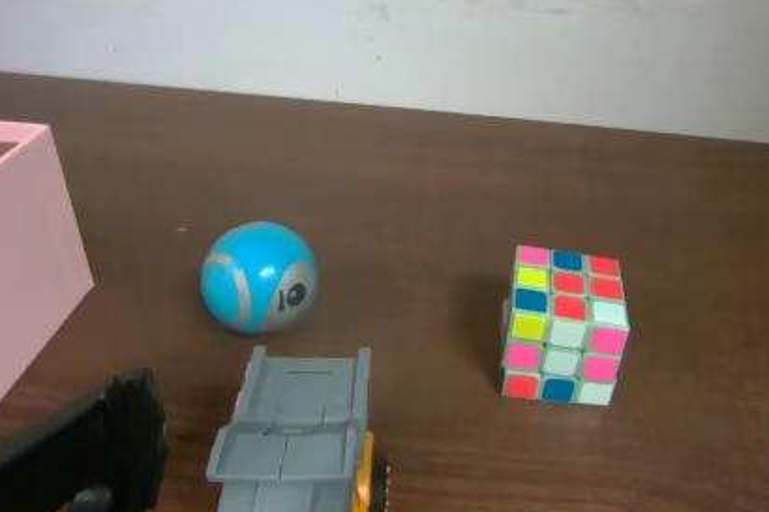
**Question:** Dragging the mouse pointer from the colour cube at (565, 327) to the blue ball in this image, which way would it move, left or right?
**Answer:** left

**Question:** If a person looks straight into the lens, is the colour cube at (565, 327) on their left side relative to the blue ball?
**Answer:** yes

